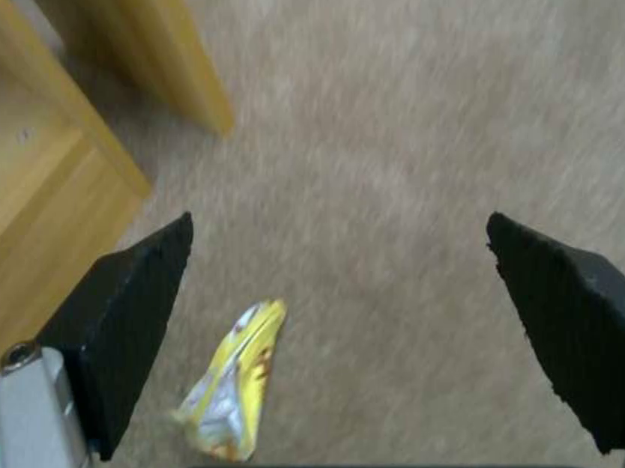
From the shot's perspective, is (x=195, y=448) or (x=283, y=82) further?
(x=283, y=82)

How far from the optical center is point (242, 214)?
15.17 inches

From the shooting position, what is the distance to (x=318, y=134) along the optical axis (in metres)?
0.40

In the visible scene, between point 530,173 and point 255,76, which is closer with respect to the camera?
point 530,173

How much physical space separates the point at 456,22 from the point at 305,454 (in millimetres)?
378

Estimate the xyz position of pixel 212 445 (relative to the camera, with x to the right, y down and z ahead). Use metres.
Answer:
(-0.076, 0.121, 0.277)

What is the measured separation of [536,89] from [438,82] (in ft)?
0.30

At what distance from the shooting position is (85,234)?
1.162 feet

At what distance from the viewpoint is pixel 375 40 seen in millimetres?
437

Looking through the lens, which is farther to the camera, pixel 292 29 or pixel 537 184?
pixel 292 29

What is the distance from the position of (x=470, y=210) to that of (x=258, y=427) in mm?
228

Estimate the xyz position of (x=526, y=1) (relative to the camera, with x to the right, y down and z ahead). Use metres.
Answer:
(0.238, -0.195, 0.398)

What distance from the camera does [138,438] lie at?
1.033 feet

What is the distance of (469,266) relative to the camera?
0.30 meters

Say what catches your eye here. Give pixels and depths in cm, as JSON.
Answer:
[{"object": "yellow crumpled wrapper", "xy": [234, 394], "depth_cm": 28.1}]

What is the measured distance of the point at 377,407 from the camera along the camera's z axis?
0.28m

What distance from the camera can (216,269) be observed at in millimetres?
365

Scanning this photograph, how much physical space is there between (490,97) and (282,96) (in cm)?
23.1
